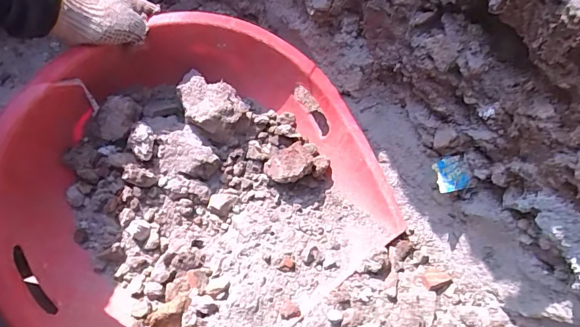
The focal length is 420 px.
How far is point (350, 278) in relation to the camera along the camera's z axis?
1.597 feet

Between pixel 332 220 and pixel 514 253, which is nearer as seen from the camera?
pixel 514 253

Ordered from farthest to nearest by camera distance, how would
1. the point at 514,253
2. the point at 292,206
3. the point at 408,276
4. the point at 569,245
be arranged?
the point at 292,206 → the point at 408,276 → the point at 514,253 → the point at 569,245

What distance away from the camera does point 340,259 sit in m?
0.499

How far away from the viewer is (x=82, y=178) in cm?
53.6

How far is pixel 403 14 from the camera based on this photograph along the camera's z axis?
17.60 inches

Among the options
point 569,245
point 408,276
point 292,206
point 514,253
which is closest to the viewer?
point 569,245

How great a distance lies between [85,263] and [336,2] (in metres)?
0.448

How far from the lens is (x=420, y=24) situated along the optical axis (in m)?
0.443

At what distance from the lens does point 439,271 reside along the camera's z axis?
495mm

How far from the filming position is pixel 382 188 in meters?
0.524

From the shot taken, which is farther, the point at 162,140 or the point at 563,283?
the point at 162,140

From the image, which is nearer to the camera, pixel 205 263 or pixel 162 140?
pixel 205 263

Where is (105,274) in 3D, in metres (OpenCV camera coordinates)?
(-0.223, 0.134, 0.511)

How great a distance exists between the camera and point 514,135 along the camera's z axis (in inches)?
15.31

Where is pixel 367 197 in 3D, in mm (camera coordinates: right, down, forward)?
(98, 43, 535)

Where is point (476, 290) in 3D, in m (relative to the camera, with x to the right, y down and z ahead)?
(0.209, 0.143, 0.475)

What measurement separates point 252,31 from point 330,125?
0.541ft

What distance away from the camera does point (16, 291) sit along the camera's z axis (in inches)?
16.58

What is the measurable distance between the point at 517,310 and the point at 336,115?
30.8cm

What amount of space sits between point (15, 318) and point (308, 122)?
1.344ft

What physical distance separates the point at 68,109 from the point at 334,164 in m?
0.342

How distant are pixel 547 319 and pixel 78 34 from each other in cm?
59.6
